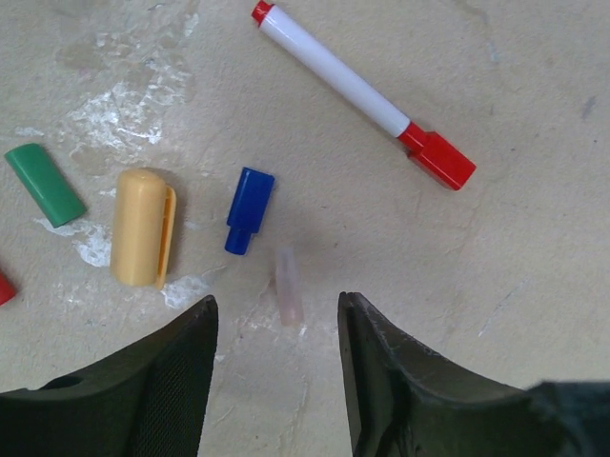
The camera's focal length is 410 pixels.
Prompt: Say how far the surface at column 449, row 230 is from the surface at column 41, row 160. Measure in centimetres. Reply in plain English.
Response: My estimate is 16.5 centimetres.

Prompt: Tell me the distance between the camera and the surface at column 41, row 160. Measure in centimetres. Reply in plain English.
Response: About 14.6 centimetres.

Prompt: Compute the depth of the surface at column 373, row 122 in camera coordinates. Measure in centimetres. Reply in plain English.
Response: That's 16.7 centimetres.

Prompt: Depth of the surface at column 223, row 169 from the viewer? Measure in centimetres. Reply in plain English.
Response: Estimated at 16.3 centimetres.

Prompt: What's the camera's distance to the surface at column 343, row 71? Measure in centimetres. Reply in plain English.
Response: 15.3 centimetres from the camera.

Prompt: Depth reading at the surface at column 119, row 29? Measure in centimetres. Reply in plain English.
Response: It's 14.7 centimetres away.

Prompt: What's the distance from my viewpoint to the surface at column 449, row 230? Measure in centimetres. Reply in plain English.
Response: Roughly 18.2 centimetres.

